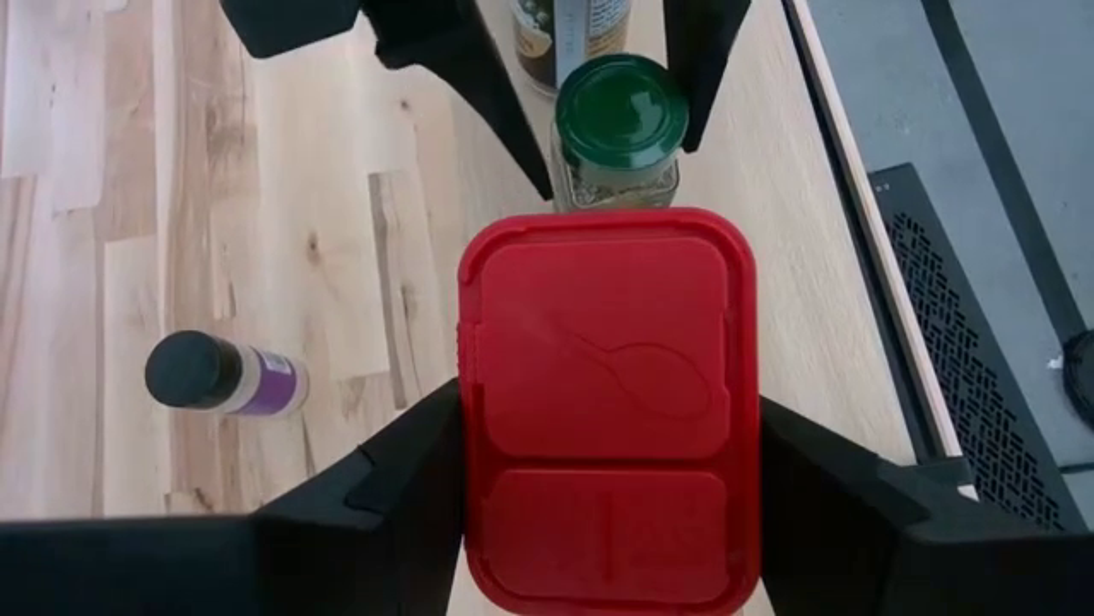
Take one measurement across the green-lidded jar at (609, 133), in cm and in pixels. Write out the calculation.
Physical size ≈ 4.3 cm
Opposite edges: (554, 133), (684, 133)
Size in the image = 684 - 554 = 130 px
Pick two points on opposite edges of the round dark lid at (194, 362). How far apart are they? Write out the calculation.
Physical size ≈ 4.3 cm
Opposite edges: (194, 332), (194, 408)
Size in the image = 408 - 332 = 76 px
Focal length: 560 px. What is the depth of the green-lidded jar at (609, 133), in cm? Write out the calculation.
Depth = focal length × physical size / size in the image = 560 × 4.3 / 130 = 18.5 cm
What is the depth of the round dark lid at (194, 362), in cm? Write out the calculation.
Depth = focal length × physical size / size in the image = 560 × 4.3 / 76 = 31.7 cm
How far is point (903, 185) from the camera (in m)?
0.742
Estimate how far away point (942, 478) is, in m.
0.225
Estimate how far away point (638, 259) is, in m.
0.085
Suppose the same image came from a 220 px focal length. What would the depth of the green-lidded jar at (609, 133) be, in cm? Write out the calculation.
Depth = focal length × physical size / size in the image = 220 × 4.3 / 130 = 7.3 cm
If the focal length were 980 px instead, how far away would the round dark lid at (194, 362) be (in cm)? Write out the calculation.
Depth = focal length × physical size / size in the image = 980 × 4.3 / 76 = 55.4 cm
